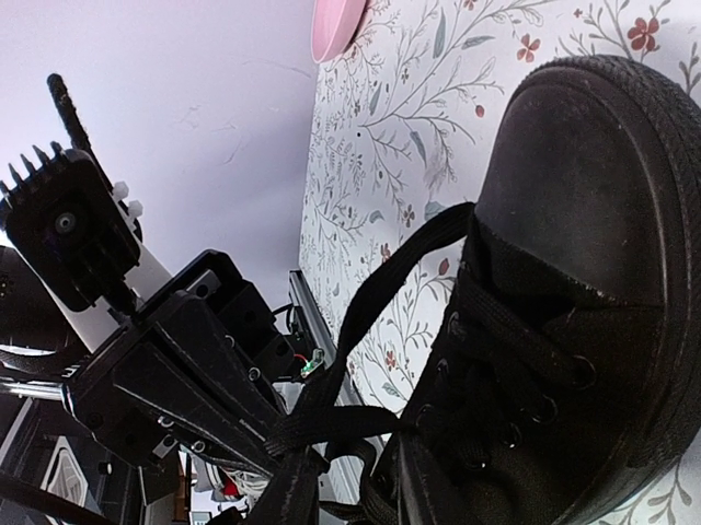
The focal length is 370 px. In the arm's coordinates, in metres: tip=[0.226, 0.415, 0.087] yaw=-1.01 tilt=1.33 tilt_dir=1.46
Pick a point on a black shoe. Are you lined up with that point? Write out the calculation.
Black shoe: pixel (555, 398)
Going straight down, the gripper lands at: (448, 437)
Error right in the picture ≈ 0.033 m
Error up in the picture ≈ 0.013 m
Picture right, in the arm's axes = (cos(yaw), sin(yaw)) = (cos(-1.01), sin(-1.01)) = (0.532, -0.847)
Picture up, in the arm's axes = (-sin(yaw), cos(yaw)) = (0.847, 0.532)
Move = error right × picture right + error up × picture up = 0.033 × (0.532, -0.847) + 0.013 × (0.847, 0.532) = (0.029, -0.021) m
New position = tip + move = (0.226, 0.415) + (0.029, -0.021) = (0.255, 0.394) m
Length of the move = √(0.029² + (-0.021)²) = 0.036 m
Lined up (within 0.02 m)? 0.036 ≥ 0.02, so no
